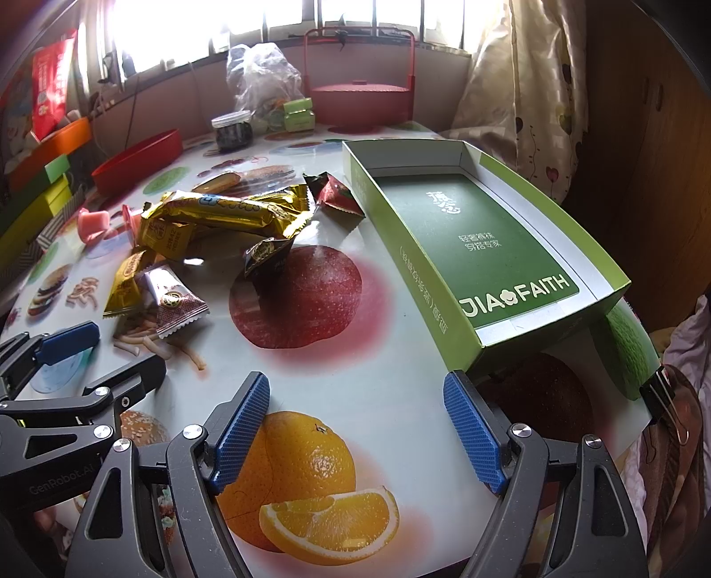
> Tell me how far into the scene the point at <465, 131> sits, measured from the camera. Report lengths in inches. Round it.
Depth: 22 in.
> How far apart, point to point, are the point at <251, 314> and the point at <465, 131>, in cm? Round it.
Straight line: 71 cm.
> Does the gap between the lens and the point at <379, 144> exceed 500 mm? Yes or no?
No
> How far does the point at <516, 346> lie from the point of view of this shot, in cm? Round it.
The point at <516, 346> sits about 10 cm away.
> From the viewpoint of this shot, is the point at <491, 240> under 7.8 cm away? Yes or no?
No
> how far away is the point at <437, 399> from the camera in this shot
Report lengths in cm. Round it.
12 cm from the camera.
